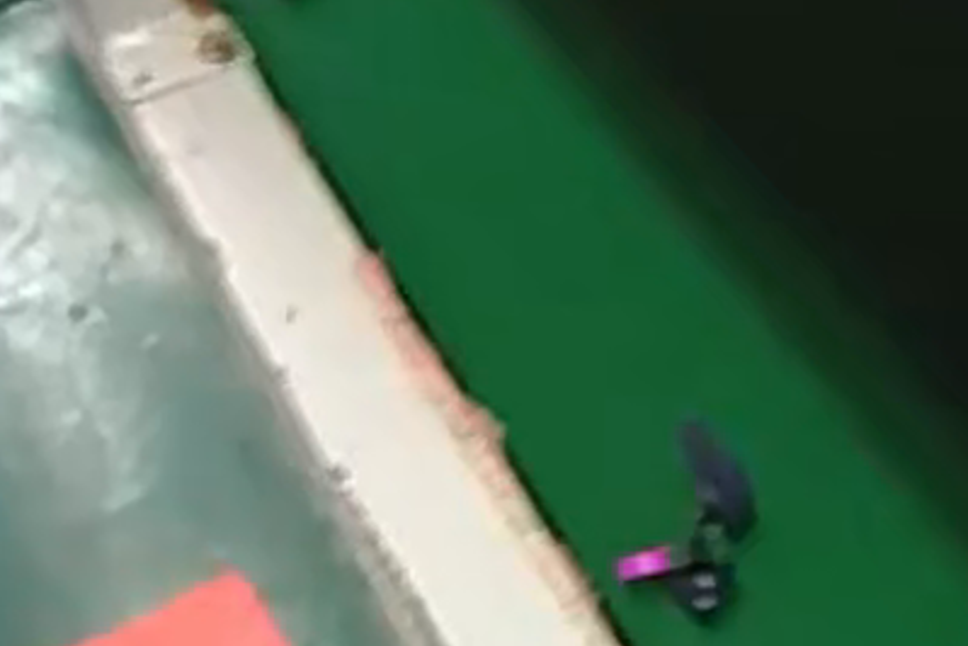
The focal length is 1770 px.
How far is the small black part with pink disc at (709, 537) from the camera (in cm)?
42.2
